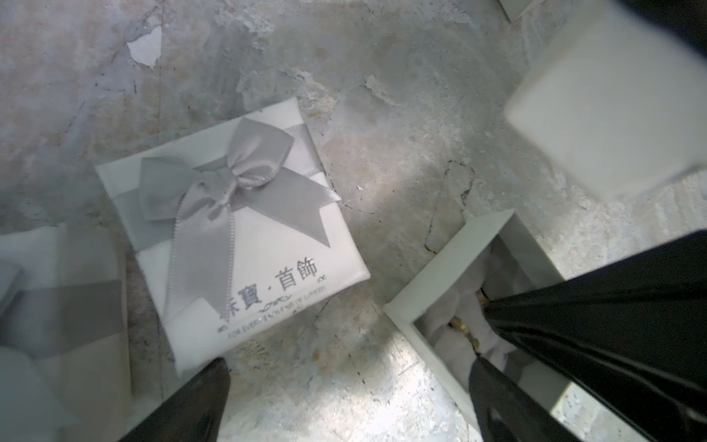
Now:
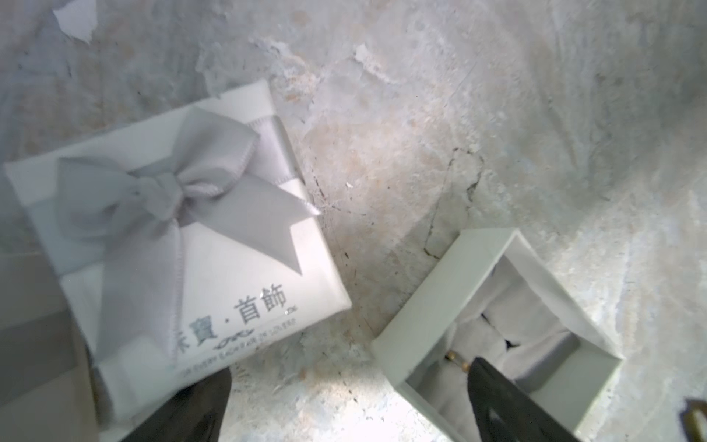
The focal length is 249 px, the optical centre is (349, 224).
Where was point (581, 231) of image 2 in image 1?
[563, 235]
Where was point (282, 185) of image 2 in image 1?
[311, 177]
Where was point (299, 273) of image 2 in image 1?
[328, 246]
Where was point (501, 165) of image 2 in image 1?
[489, 175]
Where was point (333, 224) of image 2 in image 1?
[345, 220]
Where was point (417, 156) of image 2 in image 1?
[417, 165]
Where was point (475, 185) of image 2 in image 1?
[468, 191]
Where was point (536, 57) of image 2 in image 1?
[514, 88]
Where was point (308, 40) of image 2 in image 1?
[326, 70]
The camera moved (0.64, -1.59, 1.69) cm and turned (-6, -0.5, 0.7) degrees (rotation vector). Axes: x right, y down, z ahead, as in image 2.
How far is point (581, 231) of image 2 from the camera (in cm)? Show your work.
Same point in image 1: (563, 235)
Lens distortion: small
With the camera's turn undone = (563, 235) rotated by (6, 0.5, -0.7) degrees = (567, 206)
Parallax in y = 206 - 231 = -25 px
Pixels from centre = 206 - 224 = -18 px
Depth = (focal length × move down - pixels from centre × move ahead) / parallax = (249 × (-1.59) - (-18) × 1.69) / (-25) = (-395.91 - (-30.42)) / (-25) = -365.49 / (-25) = 14.6 cm
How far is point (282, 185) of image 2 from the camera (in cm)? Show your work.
Same point in image 1: (311, 177)
Lens distortion: small
With the camera's turn undone = (311, 177) rotated by (6, 0.5, -0.7) degrees = (312, 150)
Parallax in y = 150 - 185 = -35 px
Pixels from centre = 150 - 224 = -74 px
Depth = (focal length × move down - pixels from centre × move ahead) / parallax = (249 × (-1.59) - (-74) × 1.69) / (-35) = (-395.91 - (-125.06)) / (-35) = -270.85 / (-35) = 7.7 cm
